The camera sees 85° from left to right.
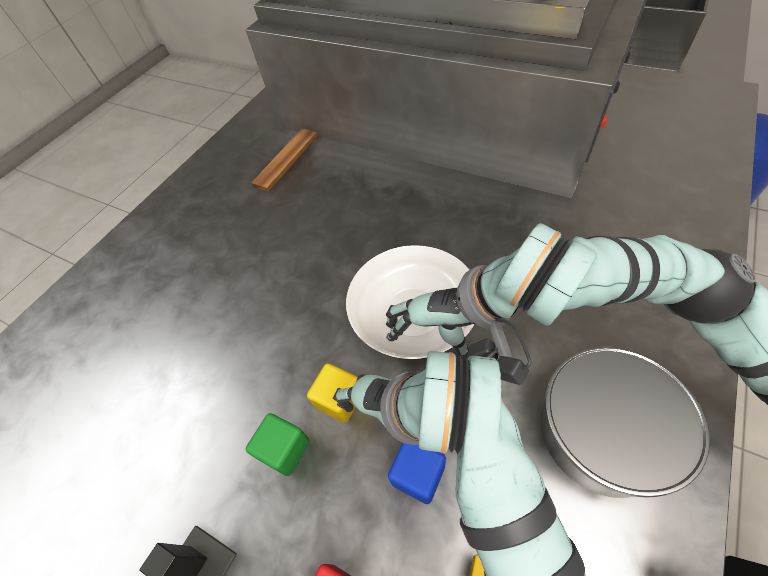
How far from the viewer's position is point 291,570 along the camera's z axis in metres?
0.587

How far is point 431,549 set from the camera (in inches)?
22.99

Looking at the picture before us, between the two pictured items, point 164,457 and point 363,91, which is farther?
point 363,91

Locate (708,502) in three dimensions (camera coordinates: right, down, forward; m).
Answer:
(0.450, 0.297, 0.581)

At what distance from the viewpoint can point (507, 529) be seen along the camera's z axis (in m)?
0.285

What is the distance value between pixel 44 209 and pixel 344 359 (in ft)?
8.855

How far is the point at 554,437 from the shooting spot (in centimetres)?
56.8

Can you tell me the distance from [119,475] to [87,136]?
307.3cm

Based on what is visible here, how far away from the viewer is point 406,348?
0.742m

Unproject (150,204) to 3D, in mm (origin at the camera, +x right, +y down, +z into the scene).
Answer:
(-589, -211, 1059)

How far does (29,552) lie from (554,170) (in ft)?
3.727

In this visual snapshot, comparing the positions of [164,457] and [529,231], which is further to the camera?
[529,231]

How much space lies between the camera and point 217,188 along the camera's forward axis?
3.498 ft

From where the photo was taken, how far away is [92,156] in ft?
9.090

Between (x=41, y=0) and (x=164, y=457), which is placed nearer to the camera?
(x=164, y=457)

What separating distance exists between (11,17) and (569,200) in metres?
3.470

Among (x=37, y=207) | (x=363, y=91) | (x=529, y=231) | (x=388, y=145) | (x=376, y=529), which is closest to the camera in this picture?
(x=376, y=529)

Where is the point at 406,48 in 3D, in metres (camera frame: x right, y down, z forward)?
(0.045, -0.484, 0.848)

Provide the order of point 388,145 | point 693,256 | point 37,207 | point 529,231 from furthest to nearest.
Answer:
1. point 37,207
2. point 388,145
3. point 529,231
4. point 693,256

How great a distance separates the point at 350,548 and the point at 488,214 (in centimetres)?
68.2

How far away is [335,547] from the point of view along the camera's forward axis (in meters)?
0.597

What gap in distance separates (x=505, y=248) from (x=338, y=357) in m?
0.405

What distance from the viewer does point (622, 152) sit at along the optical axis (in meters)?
0.986
